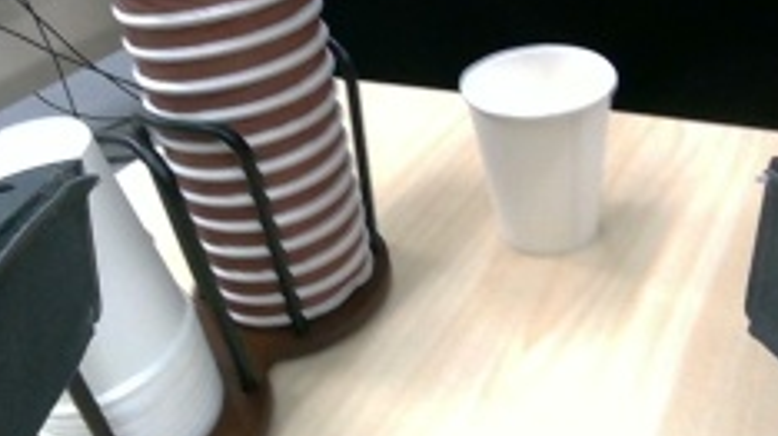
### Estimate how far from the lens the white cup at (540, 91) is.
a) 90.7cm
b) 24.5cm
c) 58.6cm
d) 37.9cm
d)

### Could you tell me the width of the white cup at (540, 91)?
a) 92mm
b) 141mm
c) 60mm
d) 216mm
c)

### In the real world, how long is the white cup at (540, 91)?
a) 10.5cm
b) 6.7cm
a)

